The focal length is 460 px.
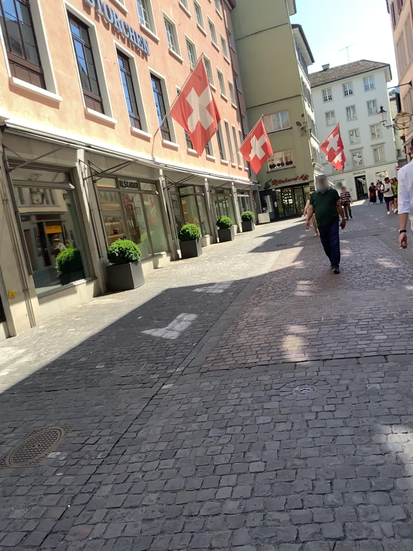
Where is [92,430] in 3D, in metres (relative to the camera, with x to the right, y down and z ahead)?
(-0.81, 1.10, 3.25)

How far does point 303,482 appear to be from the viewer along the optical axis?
7.18 feet

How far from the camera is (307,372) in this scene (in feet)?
11.7

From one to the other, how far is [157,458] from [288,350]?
183cm

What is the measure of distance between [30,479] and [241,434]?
1.29m

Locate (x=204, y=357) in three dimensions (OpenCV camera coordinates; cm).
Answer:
(-3, 80, 444)

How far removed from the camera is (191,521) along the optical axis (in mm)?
2080

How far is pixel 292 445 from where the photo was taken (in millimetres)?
2533

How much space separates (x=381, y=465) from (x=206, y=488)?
33.8 inches

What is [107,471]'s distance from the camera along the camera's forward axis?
2.67m

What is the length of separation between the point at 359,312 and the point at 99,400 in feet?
9.16

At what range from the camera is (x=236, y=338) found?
488 cm

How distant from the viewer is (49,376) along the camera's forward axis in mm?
4594

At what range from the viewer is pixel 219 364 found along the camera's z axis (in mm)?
4172

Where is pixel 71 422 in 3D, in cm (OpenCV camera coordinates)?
(-102, 111, 345)

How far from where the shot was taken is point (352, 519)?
189cm
